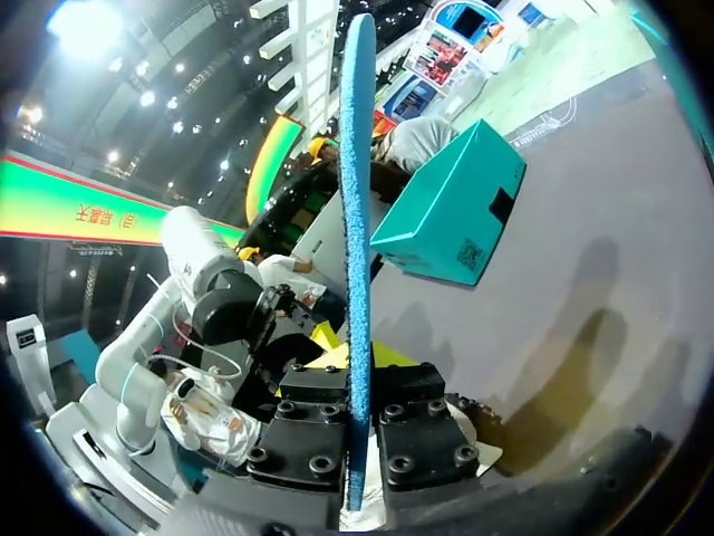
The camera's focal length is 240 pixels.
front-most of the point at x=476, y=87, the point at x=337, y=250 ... The point at x=337, y=250
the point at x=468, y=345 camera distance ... 291 mm
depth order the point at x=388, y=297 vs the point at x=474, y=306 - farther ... The point at x=388, y=297
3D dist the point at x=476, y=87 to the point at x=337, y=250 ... 5867 mm
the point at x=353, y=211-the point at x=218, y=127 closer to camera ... The point at x=353, y=211
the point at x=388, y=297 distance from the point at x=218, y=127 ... 6616 mm
